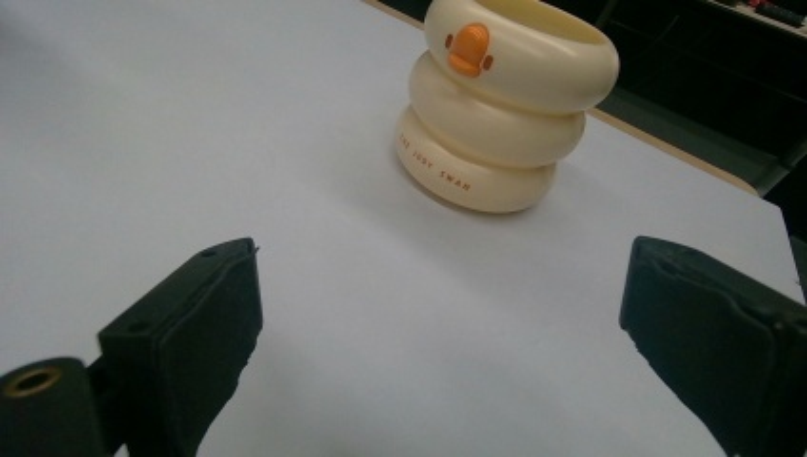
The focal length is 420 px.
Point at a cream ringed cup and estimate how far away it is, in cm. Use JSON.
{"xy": [501, 111], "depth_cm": 19.9}
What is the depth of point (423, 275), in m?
0.20
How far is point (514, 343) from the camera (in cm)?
18.1
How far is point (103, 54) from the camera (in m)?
0.26
